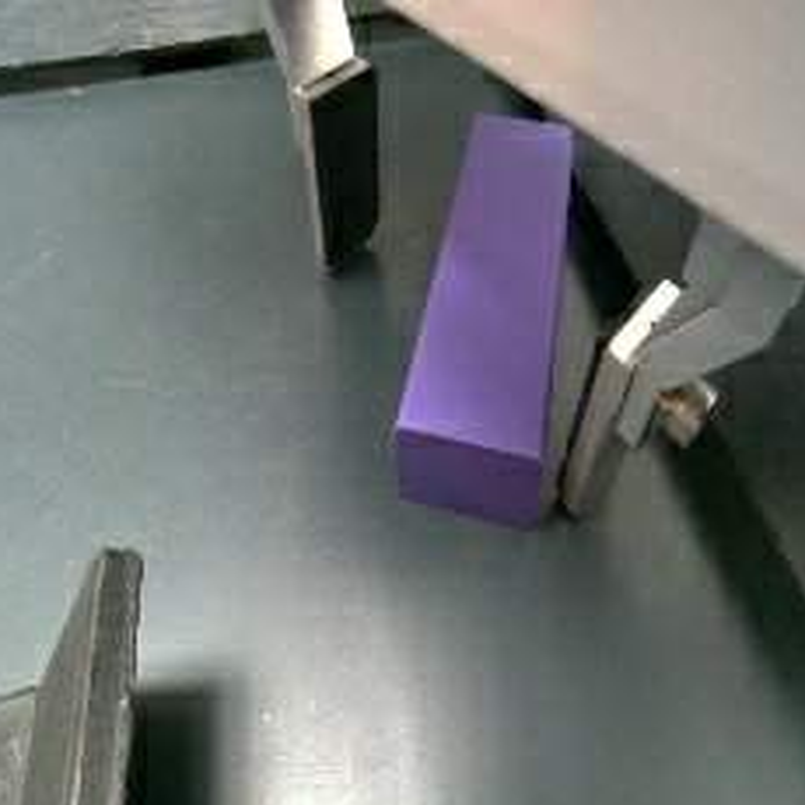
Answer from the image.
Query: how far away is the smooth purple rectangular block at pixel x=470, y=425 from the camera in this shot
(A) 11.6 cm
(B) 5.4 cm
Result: A
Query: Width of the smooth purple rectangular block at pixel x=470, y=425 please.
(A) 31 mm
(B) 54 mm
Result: A
